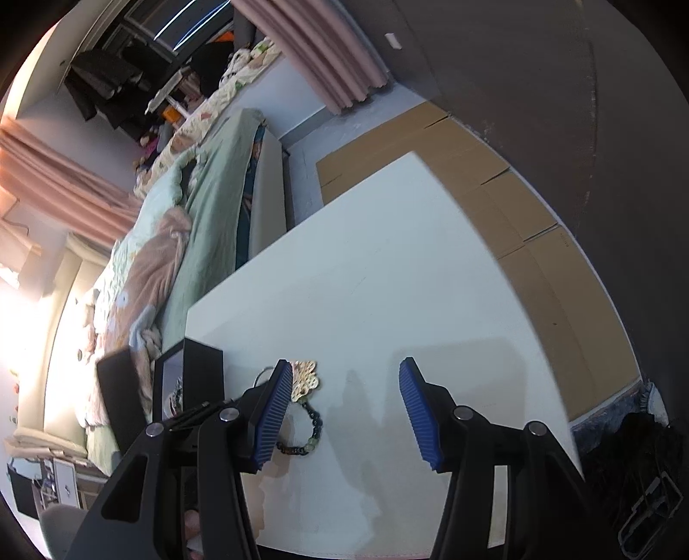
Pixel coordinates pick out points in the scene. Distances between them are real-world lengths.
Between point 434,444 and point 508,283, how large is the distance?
5.41 inches

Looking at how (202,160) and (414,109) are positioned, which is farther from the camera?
(414,109)

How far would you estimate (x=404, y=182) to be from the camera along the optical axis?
0.255m

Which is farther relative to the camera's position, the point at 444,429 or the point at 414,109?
the point at 414,109

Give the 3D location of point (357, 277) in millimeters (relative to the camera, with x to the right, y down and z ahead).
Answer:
(12, -16, 243)

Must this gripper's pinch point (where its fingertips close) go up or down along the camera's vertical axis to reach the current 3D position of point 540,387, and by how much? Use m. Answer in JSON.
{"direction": "down", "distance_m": 0.021}

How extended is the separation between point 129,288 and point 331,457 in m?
0.660

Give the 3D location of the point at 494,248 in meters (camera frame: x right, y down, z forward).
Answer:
(0.393, -0.121, 0.611)

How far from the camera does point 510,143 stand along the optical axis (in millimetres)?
572

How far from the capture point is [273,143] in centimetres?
130.8

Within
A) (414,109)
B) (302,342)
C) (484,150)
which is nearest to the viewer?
(302,342)

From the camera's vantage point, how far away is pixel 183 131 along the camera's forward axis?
125.0 cm

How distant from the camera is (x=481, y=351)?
157mm

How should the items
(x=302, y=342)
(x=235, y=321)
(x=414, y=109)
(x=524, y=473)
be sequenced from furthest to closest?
(x=414, y=109) → (x=235, y=321) → (x=302, y=342) → (x=524, y=473)

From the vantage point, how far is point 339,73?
1088 millimetres

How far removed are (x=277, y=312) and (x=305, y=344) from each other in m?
0.061

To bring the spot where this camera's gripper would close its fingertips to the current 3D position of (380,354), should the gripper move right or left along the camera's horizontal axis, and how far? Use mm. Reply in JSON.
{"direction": "right", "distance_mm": 27}

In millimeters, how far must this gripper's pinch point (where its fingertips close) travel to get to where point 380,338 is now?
82

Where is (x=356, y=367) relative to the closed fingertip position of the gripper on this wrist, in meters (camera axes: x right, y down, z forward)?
(0.008, 0.022, 0.079)

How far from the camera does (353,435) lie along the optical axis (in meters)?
0.185

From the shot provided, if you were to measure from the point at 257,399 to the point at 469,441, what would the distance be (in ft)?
0.241

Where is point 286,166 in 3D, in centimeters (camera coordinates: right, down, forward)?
(-34.2, -75.5, 140.5)

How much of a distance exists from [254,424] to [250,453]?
0.038 feet

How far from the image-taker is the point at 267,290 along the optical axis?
312 millimetres

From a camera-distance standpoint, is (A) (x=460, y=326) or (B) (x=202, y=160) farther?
(B) (x=202, y=160)

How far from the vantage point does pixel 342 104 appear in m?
1.264

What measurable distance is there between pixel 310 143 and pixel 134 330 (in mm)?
1444
